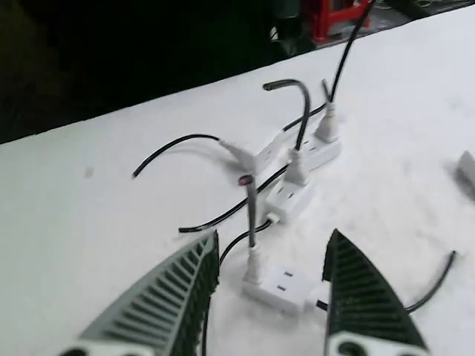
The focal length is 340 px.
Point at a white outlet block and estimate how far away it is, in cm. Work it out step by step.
Position in the image: (284, 288)
Endpoints: (269, 304), (285, 268)
Size in the image = √((285 - 269)² + (304 - 268)²) = 39 px
Real size ≈ 2.7 cm
Distance from the camera = focal length · real size / size in the image = 340 · 2.7 / 39 = 23.5 cm
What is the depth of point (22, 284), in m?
0.288
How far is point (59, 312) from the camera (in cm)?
26.6
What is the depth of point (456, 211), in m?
0.256
